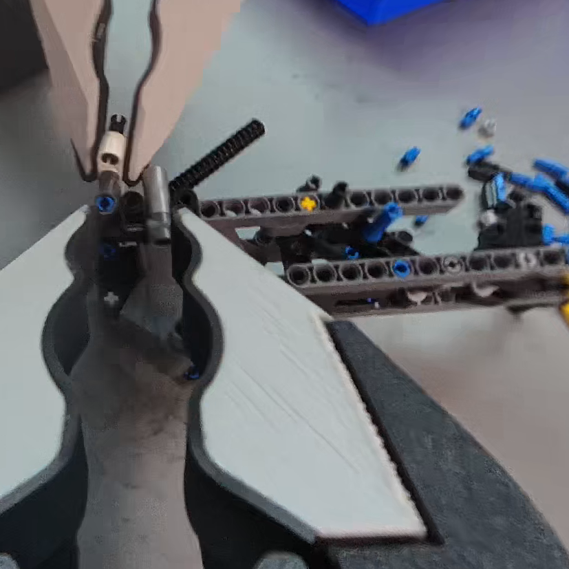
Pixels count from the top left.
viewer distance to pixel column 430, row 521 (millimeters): 72
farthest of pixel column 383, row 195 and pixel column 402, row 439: pixel column 383, row 195
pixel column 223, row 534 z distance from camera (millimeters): 75
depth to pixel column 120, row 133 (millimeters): 158
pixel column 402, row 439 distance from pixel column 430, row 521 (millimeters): 12
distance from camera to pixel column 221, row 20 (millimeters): 154
